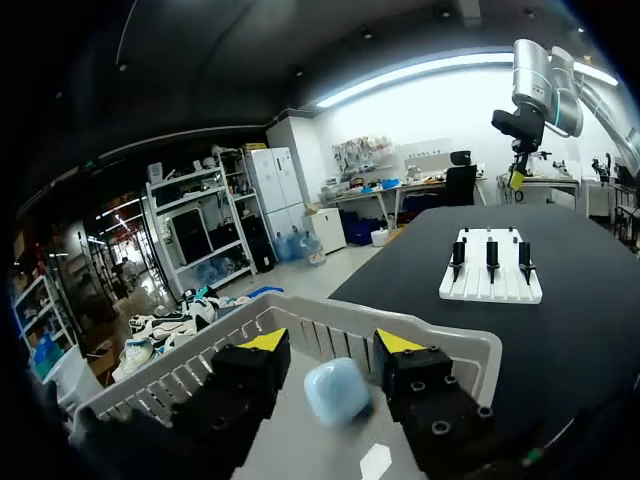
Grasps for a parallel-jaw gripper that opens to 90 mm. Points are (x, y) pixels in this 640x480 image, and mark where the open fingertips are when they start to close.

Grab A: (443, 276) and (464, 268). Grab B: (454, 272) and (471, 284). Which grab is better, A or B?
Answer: A

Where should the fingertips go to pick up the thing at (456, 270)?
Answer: [[444, 275], [464, 269]]

